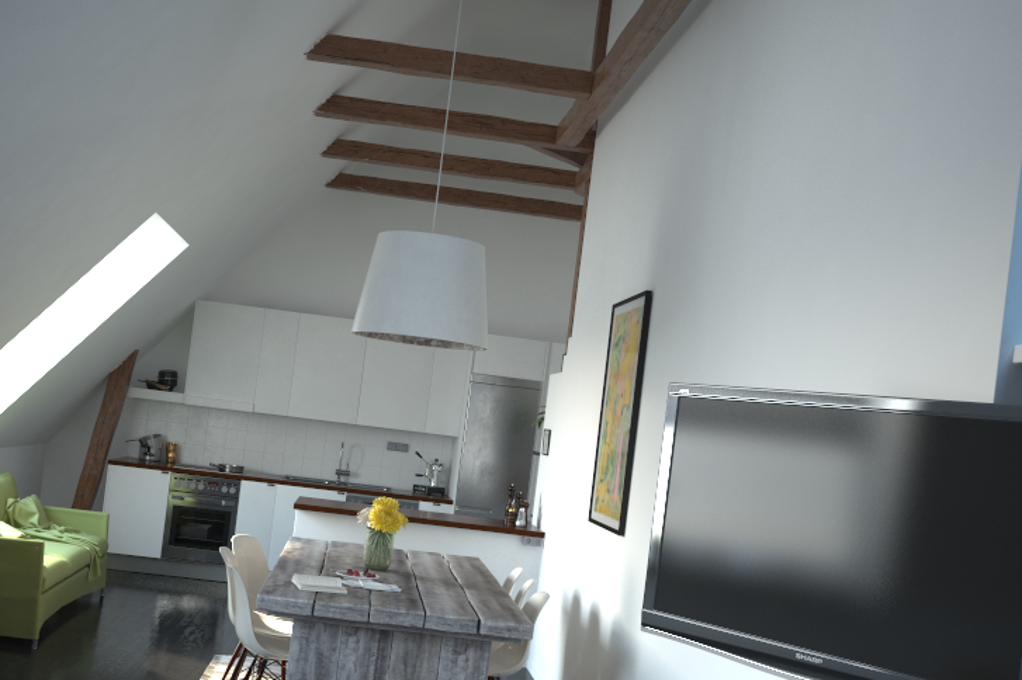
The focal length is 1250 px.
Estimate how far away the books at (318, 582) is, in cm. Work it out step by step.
Opposite edges: (291, 582), (345, 586)
True span ≈ 23.2 cm
Span in the image = √((345 − 291)² + (586 − 582)²) = 54 px
Distance = focal length × true span / span in the image = 1250 × 23.2 / 54 = 537.0 cm
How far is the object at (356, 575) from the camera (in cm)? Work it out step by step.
Opposite edges: (334, 573), (379, 577)
True span ≈ 21.1 cm
Span in the image = √((379 − 334)² + (577 − 573)²) = 45 px
Distance = focal length × true span / span in the image = 1250 × 21.1 / 45 = 586.1 cm
